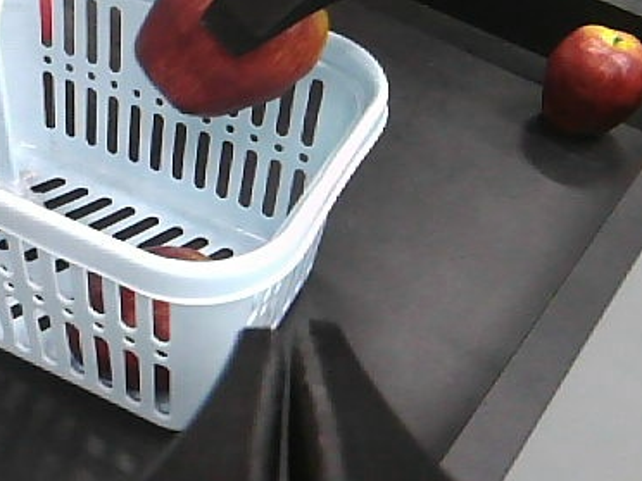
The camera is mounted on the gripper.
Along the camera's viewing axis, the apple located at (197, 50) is 35 centimetres out.
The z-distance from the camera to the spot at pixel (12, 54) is 52 centimetres.
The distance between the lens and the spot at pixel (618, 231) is 49 centimetres.
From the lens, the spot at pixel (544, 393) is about 41 centimetres away.
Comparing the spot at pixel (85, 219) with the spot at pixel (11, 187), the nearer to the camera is the spot at pixel (11, 187).
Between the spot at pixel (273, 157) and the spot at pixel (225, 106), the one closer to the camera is the spot at pixel (225, 106).
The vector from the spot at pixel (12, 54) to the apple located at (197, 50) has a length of 22 centimetres.
